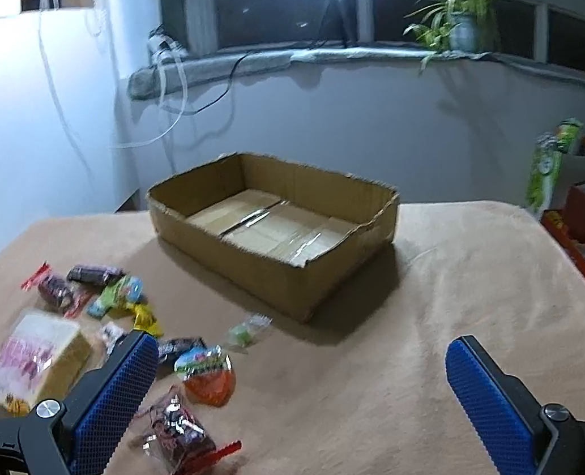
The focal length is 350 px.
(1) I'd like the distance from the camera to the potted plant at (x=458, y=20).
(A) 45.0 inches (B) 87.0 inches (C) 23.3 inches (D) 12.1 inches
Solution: (C)
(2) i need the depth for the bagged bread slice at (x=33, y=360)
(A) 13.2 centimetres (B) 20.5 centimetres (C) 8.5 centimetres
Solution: (B)
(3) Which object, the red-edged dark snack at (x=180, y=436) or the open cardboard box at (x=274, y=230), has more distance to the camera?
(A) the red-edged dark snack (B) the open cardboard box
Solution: (B)
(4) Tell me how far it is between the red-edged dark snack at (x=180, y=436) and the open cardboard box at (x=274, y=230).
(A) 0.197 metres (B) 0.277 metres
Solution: (B)
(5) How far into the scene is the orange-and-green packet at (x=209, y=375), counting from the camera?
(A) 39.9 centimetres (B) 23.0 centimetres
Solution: (B)
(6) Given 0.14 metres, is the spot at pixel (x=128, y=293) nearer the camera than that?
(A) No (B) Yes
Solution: (A)
